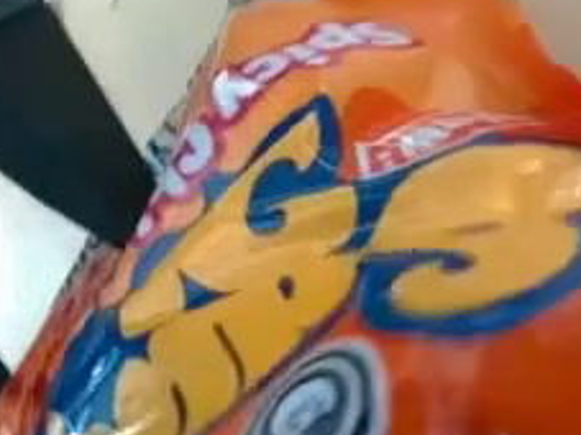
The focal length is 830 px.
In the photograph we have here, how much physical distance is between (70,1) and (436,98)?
0.14 metres

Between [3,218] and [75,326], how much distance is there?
0.12 meters

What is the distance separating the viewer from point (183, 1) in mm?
180

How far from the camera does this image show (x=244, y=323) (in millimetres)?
82

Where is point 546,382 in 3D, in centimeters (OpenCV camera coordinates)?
(1.9, 1.2, 6.6)

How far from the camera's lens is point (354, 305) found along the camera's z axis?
7.7 cm

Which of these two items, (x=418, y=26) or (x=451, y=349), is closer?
(x=451, y=349)

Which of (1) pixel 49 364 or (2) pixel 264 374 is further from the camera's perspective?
(1) pixel 49 364

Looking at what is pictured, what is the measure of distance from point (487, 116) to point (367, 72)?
14mm

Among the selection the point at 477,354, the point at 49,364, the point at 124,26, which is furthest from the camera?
the point at 124,26

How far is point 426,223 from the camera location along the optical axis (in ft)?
0.26

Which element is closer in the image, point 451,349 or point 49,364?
point 451,349

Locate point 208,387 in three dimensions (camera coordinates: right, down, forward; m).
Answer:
(-0.008, 0.017, 0.080)

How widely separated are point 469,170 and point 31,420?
59mm

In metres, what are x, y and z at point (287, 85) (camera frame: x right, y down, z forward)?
(-0.001, -0.015, 0.101)

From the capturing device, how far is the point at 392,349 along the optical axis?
71mm

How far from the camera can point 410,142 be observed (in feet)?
0.29

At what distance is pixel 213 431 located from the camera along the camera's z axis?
7.7cm

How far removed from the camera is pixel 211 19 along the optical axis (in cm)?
17.2

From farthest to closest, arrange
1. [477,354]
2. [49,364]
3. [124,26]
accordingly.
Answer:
[124,26]
[49,364]
[477,354]

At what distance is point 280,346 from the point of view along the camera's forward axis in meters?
0.08
